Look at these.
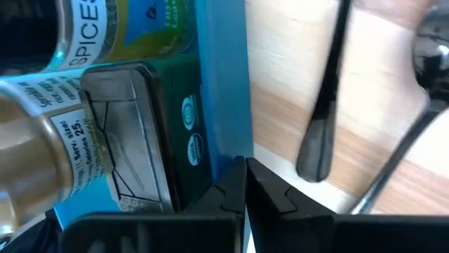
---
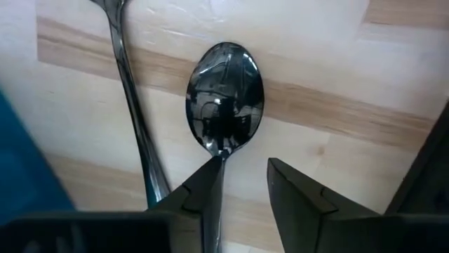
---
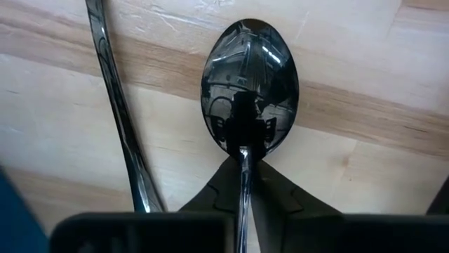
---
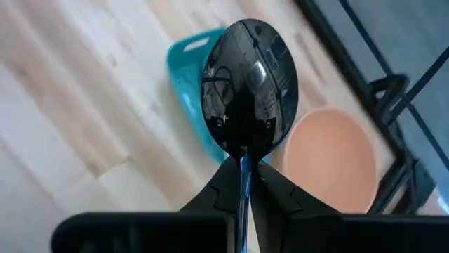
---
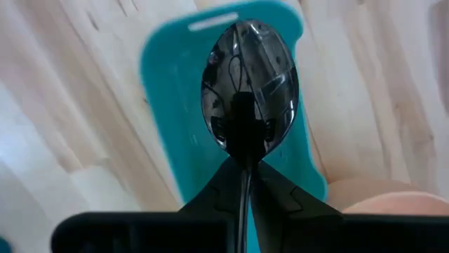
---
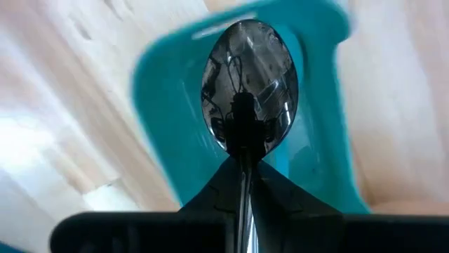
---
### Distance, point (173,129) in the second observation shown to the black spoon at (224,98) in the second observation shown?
I get 38 mm.

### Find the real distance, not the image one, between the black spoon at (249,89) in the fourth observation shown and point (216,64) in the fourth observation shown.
Best guess: 16 mm.

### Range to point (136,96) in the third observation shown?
It's about 100 mm away.

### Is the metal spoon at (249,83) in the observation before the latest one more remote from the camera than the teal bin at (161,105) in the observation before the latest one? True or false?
false

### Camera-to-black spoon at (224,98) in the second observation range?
The black spoon at (224,98) in the second observation sits about 112 mm away.

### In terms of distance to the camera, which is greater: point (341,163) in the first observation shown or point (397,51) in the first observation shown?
Point (341,163) in the first observation shown is farther.

